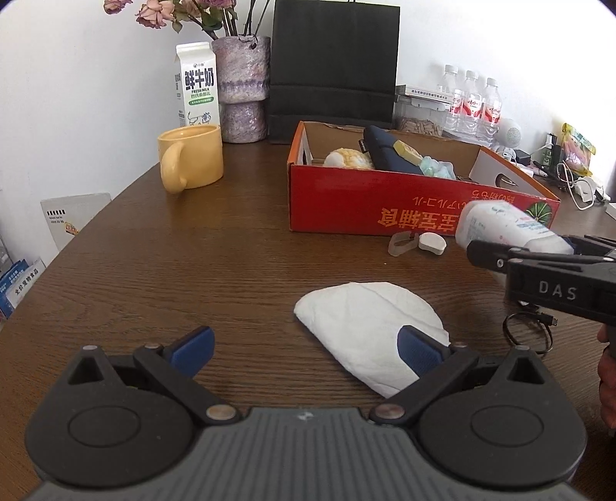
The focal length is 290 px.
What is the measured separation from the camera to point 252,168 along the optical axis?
0.449 m

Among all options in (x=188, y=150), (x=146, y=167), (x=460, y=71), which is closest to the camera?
(x=188, y=150)

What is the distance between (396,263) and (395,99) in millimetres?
439

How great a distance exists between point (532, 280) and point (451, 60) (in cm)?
70.1

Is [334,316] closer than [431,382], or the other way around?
[431,382]

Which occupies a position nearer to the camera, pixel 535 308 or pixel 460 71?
pixel 535 308

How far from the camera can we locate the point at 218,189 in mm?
378

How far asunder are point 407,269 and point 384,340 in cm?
9.5

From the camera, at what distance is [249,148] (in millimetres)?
552

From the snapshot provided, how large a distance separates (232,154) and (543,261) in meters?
0.525

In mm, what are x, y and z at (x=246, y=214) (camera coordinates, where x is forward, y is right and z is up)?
(318, -68, 49)

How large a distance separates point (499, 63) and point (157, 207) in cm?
85.8

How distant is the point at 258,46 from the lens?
0.459 metres

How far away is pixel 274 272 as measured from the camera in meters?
0.239

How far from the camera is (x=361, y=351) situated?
16.5 cm

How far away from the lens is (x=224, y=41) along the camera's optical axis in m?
0.434

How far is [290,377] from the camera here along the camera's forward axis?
16.1 centimetres

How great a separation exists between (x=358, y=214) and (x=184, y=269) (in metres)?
0.169

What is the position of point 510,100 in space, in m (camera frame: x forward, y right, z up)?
(0.559, 0.569, 0.437)

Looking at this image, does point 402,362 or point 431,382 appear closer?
point 431,382

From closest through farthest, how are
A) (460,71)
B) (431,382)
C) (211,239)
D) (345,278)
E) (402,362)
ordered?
(431,382), (402,362), (345,278), (211,239), (460,71)

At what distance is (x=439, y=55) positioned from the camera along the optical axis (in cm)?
52.3

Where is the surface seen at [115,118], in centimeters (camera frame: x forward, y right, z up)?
(62.3, -55.0, 39.9)
